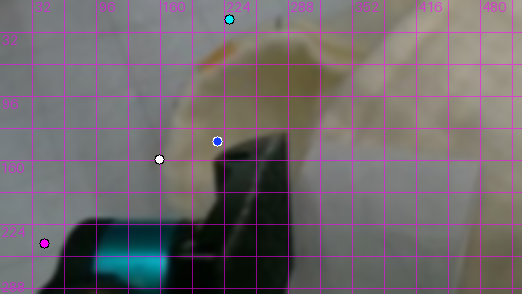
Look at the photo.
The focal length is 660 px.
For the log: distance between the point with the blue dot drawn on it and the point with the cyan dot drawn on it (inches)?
2.6 in

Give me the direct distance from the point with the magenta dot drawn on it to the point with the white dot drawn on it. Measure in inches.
1.3 in

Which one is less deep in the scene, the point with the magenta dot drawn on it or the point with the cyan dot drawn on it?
The point with the magenta dot drawn on it

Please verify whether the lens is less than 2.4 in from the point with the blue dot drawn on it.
No

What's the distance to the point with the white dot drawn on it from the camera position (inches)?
6.7 in

